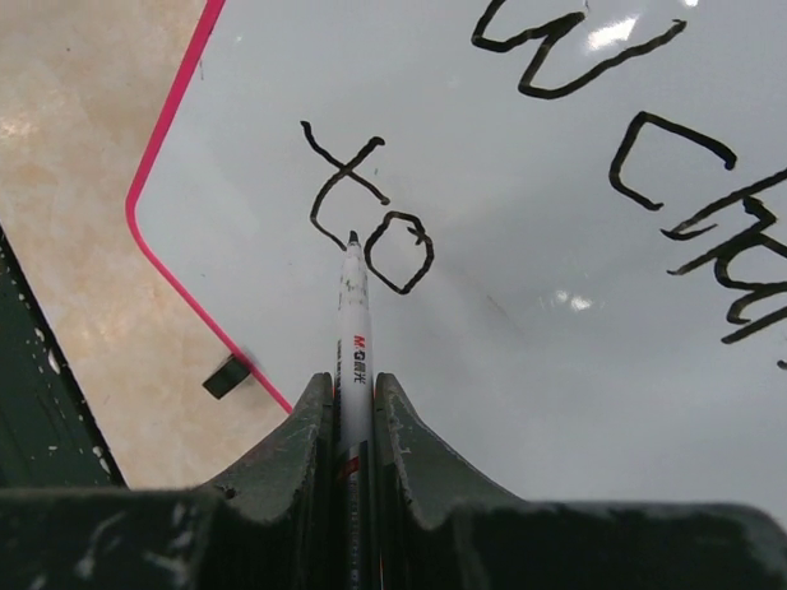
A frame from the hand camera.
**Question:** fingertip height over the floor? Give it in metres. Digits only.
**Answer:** 0.184

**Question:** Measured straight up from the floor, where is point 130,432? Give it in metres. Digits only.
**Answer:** 0.000

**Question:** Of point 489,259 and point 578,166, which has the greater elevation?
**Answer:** point 578,166

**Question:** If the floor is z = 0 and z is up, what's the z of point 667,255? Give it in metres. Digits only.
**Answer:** 0.177

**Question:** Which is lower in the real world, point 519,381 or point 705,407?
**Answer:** point 519,381

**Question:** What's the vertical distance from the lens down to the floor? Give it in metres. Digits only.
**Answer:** 0.332

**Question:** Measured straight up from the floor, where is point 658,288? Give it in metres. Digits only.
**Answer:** 0.171

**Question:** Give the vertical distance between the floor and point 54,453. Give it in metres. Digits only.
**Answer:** 0.000

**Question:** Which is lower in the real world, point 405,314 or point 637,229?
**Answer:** point 405,314

